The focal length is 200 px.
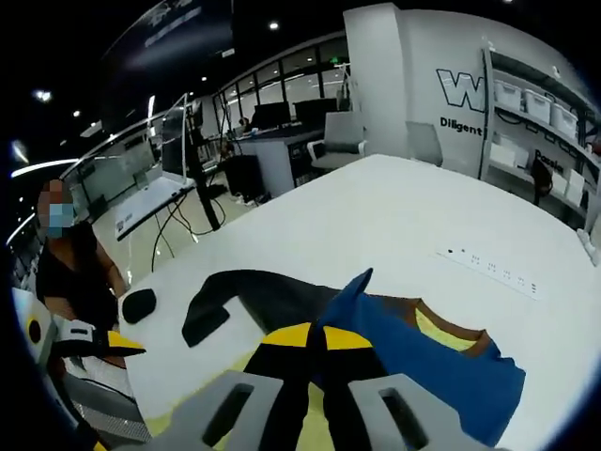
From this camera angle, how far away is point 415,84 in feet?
5.180

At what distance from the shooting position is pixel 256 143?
2056 millimetres

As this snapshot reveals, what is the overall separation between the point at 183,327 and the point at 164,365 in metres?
0.077

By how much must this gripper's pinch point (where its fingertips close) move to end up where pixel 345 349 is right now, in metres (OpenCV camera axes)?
(0.004, -0.004, -0.049)

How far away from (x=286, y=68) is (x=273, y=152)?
2740 millimetres

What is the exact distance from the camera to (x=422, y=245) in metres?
0.348

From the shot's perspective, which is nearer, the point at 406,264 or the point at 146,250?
the point at 406,264

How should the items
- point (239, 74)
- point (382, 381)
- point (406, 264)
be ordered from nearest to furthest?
point (382, 381) < point (406, 264) < point (239, 74)

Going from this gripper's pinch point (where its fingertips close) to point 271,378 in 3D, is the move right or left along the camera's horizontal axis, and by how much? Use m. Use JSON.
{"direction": "left", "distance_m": 0.025}

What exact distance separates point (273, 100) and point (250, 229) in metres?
4.443

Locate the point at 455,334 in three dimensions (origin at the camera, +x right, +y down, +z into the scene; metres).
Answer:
(0.195, 0.133, 0.191)

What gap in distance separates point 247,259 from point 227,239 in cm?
10.5

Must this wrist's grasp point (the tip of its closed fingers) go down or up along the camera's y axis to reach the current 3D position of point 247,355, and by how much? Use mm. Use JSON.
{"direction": "down", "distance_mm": 99}

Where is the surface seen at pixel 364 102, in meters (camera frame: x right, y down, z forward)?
(0.633, -1.583, 1.919)

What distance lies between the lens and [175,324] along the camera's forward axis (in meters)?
0.251

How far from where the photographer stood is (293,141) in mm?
1872

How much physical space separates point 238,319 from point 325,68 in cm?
386.9

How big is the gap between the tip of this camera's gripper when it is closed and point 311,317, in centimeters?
13.5

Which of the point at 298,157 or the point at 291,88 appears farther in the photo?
the point at 291,88

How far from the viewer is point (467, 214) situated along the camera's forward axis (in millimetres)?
417

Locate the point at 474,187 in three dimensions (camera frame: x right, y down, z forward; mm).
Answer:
(627, -186, 555)

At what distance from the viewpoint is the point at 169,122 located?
43.1cm

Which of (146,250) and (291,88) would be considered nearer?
(146,250)

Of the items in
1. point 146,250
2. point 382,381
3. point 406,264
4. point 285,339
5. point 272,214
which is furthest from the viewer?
point 146,250

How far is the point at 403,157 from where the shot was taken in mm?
1995

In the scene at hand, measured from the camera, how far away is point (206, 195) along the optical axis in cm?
64.8

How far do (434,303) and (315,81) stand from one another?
3.911m
